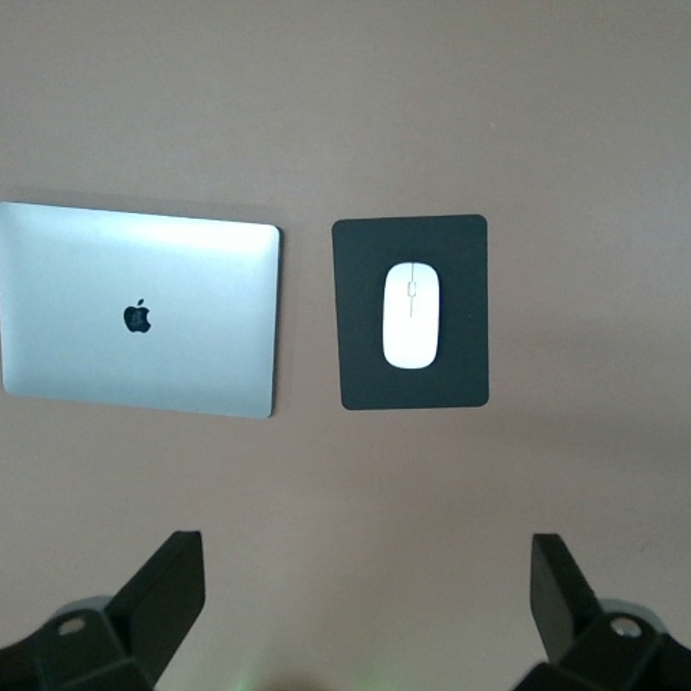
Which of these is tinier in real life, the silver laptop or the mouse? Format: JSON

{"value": "mouse"}

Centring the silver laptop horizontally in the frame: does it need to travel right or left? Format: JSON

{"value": "right"}

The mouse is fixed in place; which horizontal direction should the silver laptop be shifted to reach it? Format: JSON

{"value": "right"}

